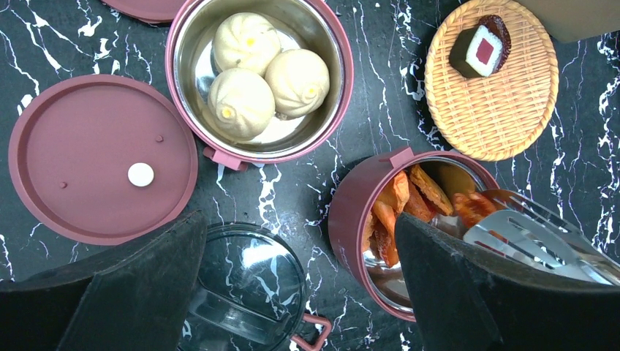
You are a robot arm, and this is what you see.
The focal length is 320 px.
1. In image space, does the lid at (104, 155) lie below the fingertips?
No.
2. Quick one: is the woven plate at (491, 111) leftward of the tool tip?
No
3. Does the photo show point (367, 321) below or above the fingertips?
Point (367, 321) appears below the fingertips in the photo.
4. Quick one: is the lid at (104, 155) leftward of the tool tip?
Yes
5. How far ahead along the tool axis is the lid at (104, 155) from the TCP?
About 0.109 metres, forward only.
